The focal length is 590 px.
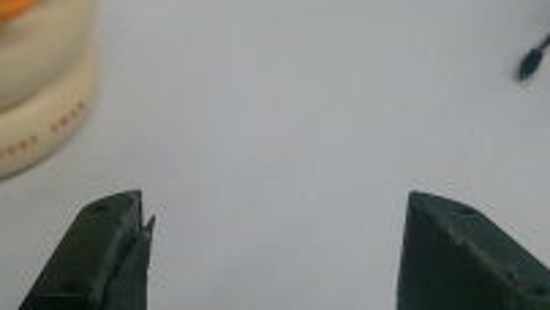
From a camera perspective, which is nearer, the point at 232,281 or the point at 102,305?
the point at 102,305

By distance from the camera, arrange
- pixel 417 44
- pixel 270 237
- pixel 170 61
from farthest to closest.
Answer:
pixel 417 44 → pixel 170 61 → pixel 270 237

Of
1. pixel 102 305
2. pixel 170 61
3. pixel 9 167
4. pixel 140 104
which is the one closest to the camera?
pixel 102 305

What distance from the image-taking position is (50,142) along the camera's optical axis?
0.663ft

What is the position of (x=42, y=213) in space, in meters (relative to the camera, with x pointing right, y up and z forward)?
(-0.082, -0.021, 0.202)

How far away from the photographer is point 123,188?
0.216 meters

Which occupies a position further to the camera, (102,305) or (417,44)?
(417,44)

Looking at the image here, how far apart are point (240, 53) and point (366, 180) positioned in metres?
0.085

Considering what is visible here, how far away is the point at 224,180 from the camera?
0.753ft

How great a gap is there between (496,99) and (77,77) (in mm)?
198

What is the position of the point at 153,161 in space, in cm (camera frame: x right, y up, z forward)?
(-4.7, -0.3, 22.8)

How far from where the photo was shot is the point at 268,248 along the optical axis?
0.701 feet

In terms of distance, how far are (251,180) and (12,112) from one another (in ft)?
0.303

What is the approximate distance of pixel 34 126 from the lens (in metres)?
0.192

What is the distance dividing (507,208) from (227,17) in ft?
0.508

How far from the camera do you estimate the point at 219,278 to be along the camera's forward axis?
7.92 inches

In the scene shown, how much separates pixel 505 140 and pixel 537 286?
0.714 feet

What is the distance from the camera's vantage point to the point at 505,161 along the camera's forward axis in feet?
0.888

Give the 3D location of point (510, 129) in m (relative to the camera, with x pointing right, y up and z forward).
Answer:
(0.108, 0.011, 0.286)

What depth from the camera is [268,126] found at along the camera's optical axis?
25.3cm

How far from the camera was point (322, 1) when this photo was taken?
318mm

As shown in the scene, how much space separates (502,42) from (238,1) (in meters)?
0.142

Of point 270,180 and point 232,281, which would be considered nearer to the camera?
point 232,281
